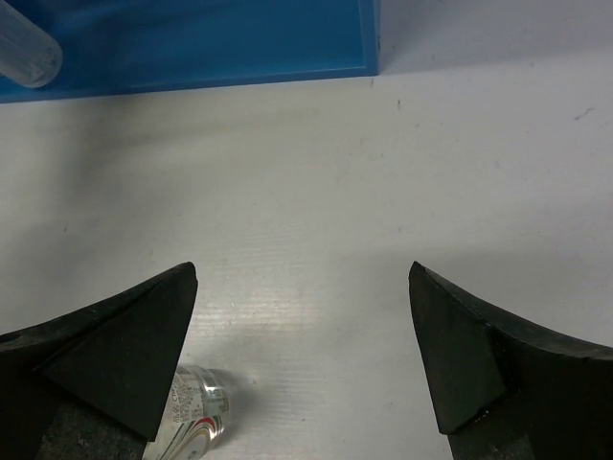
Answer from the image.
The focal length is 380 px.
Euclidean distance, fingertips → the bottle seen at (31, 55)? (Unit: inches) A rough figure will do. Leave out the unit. 18
